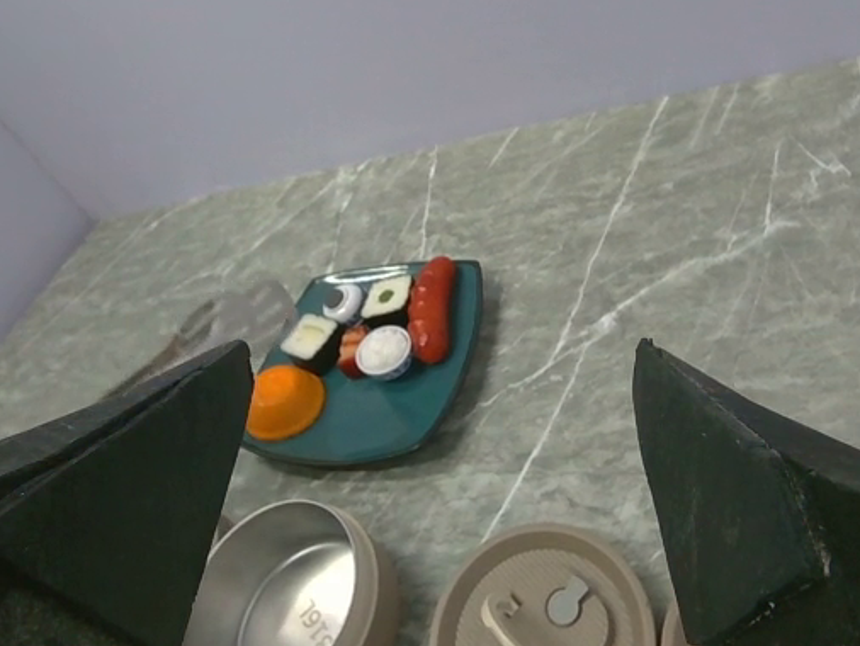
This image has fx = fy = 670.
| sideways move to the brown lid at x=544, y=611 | Right by 4.7 cm |
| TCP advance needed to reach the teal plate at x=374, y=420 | 14.3 cm |
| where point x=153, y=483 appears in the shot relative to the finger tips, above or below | Below |
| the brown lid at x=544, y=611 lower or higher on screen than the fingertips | Lower |
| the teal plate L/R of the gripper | Left |
